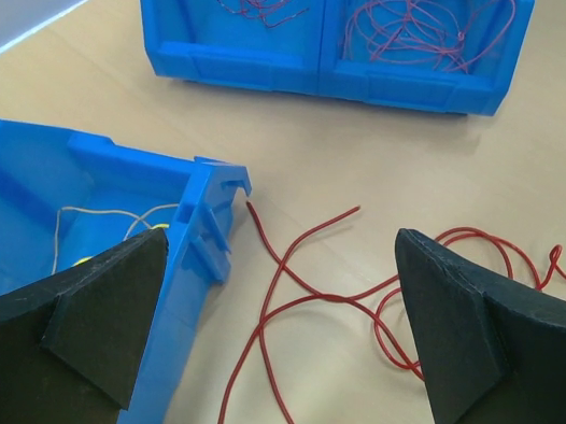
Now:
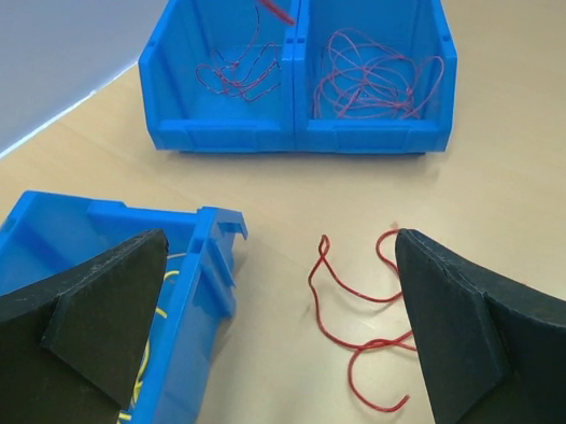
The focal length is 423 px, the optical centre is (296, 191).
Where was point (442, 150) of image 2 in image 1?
[490, 114]
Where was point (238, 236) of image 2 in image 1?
[240, 191]
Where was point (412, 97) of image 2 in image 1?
[463, 44]
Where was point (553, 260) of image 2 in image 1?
out of view
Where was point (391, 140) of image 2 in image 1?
[431, 95]
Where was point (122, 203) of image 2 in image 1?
[109, 140]
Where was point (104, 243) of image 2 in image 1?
[89, 181]
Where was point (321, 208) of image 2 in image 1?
[338, 166]
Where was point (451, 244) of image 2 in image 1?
[483, 227]
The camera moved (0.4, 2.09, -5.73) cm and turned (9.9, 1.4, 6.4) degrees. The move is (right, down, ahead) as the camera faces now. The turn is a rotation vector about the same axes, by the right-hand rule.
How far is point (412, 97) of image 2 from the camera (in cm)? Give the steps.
Match in image 1: (463, 44)
Lens distortion: small
With the camera's turn undone = (463, 44) rotated by (-9.9, -1.4, -6.4) degrees = (431, 107)
Parallax in x = 431 - 412 = 19 px
Pixels from centre = 431 - 296 = 135 px
Depth = (focal length · move right - pixels from centre · move ahead) / parallax = (423 · 0.4 - 135 · (-5.73)) / 19 = (169.2 - (-773.55)) / 19 = 942.75 / 19 = 49.6 cm
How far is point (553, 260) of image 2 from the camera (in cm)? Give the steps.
Match in image 1: out of view, so can't triangulate
Depth ≈ 37.0 cm
